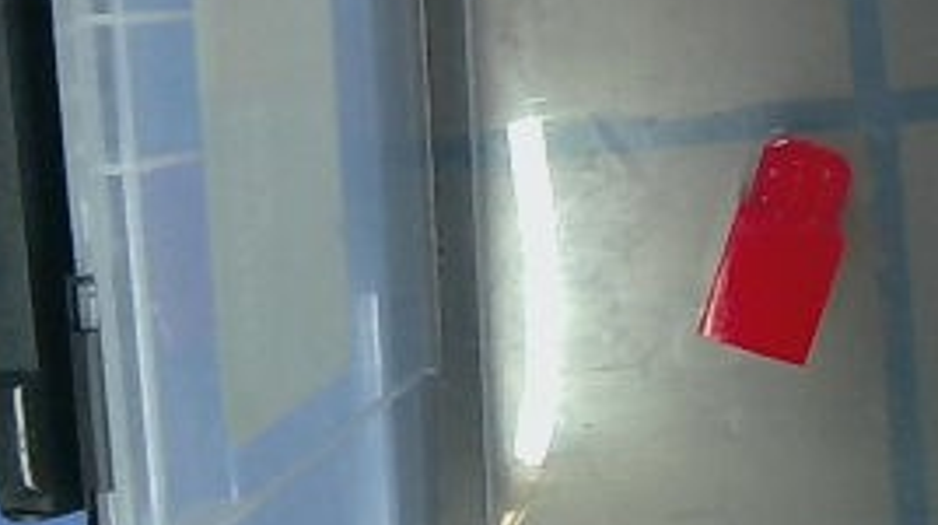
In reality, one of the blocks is 1.3 inches wide.
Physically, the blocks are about 2.3 inches in length.
